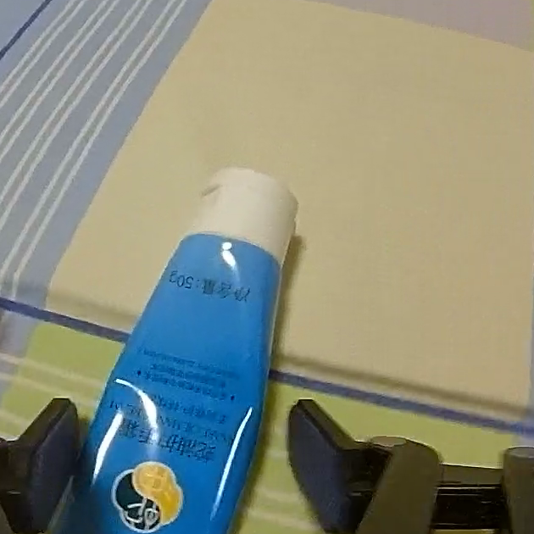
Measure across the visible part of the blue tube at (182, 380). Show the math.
Actual size ≈ 3.9 cm
Endpoints: (115, 365), (264, 399)
Size in the image = √((264 − 115)² + (399 − 365)²) = 153 px
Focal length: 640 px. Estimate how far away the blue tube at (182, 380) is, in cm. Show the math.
Distance = focal length × actual size ÷ size in the image = 640 × 3.9 ÷ 153 = 16.3 cm
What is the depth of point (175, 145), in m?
0.218
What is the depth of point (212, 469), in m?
0.147
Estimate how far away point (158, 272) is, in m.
0.192
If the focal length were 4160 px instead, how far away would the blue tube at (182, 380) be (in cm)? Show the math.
Distance = focal length × actual size ÷ size in the image = 4160 × 3.9 ÷ 153 = 106.0 cm
